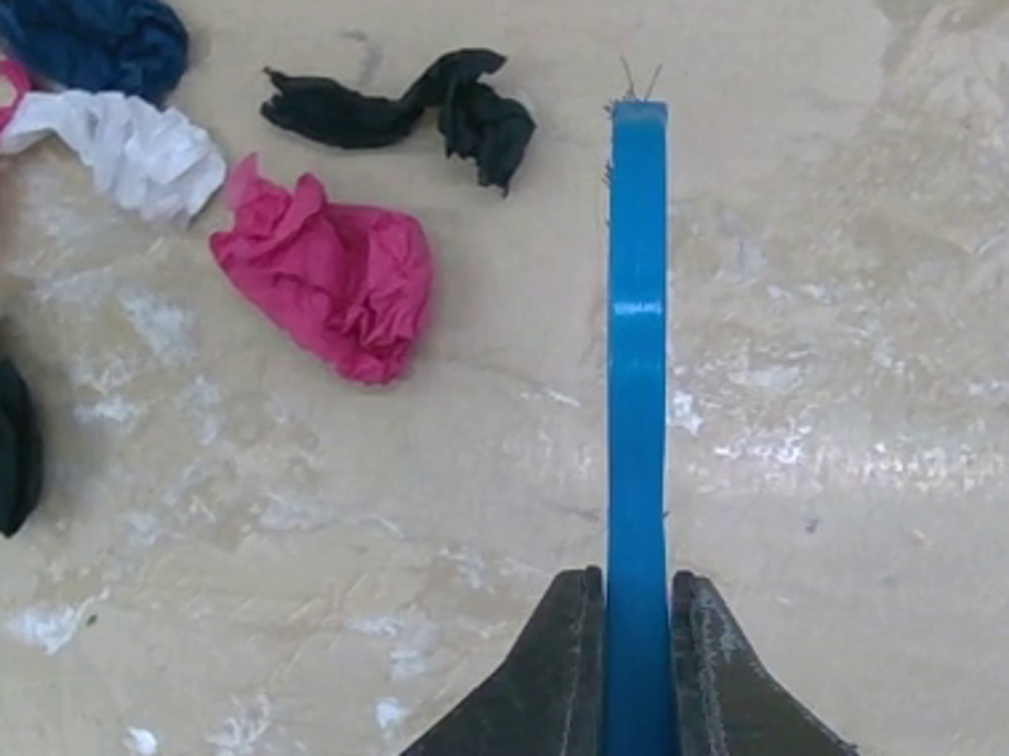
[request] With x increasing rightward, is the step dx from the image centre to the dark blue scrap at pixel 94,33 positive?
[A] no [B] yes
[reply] A
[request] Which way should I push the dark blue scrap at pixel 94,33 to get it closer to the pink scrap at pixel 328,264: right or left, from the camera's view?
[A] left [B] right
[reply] B
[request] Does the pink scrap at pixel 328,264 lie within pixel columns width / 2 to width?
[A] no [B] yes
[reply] A
